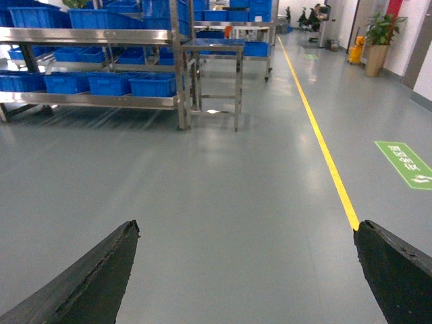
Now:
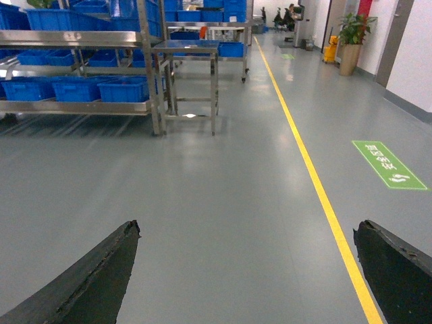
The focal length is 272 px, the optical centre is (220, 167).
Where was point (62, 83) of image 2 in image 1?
[97, 78]
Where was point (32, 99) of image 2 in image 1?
[69, 92]
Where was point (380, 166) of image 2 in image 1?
[403, 167]
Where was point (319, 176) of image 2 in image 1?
[340, 173]
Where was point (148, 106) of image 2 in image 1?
[175, 102]
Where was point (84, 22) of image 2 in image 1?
[119, 21]
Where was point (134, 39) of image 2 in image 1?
[166, 37]
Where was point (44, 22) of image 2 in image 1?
[84, 21]
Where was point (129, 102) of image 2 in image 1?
[157, 96]
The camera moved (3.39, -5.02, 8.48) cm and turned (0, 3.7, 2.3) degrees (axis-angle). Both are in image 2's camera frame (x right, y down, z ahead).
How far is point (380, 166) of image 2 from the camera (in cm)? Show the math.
Match in image 1: (403, 167)
Lens distortion: small
Corrected for the turn = (403, 167) rotated by (0, -3.7, -2.3) degrees = (378, 160)
Shift in y = 160 - 166 = -6 px, too small to triangulate
Depth by eye ≈ 210.4 cm
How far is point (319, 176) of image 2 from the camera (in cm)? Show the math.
Match in image 1: (340, 173)
Lens distortion: small
Corrected for the turn = (340, 173) rotated by (0, -3.7, -2.3) degrees = (320, 168)
Shift in y = 168 - 176 = -8 px, too small to triangulate
Depth by eye ≈ 197.3 cm
